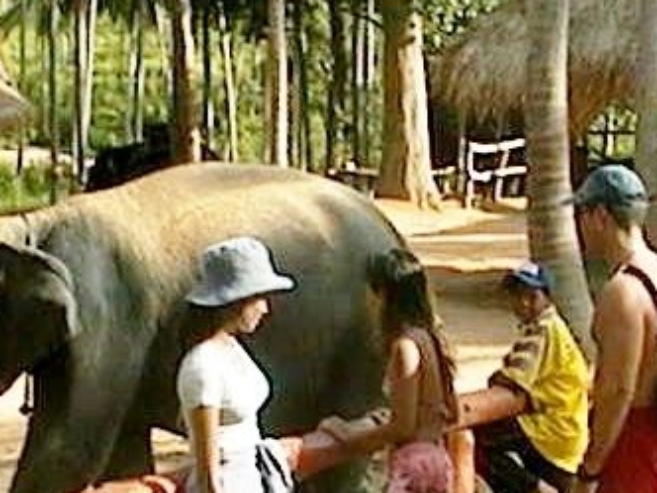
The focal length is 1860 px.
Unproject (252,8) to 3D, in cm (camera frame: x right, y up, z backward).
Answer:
(-105, 326, -2571)

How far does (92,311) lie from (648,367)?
1.93 m

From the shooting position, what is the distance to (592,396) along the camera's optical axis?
4.81 meters

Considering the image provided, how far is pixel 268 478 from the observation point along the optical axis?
14.4ft

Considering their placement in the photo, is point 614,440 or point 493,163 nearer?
point 614,440

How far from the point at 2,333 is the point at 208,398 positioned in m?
1.68

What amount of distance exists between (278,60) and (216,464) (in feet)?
59.3

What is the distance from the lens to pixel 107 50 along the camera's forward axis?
159 ft

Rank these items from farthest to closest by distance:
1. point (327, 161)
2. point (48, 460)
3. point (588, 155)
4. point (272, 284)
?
point (327, 161) → point (588, 155) → point (48, 460) → point (272, 284)

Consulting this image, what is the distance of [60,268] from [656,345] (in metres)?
1.91

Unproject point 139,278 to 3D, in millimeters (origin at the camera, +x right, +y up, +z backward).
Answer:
(-617, -104, -6078)

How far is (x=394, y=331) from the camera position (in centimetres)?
487

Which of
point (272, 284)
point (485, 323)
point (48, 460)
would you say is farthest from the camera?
point (485, 323)

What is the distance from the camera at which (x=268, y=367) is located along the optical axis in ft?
20.4

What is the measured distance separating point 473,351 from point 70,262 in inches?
287

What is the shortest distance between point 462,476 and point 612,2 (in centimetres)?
1120

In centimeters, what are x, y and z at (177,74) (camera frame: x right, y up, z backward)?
(-176, 200, -2178)

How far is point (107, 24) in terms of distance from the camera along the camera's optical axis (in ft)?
167

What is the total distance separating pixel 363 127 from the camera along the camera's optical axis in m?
34.2

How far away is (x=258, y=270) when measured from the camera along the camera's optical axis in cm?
433

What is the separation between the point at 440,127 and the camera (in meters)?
33.5

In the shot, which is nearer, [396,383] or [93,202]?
[396,383]
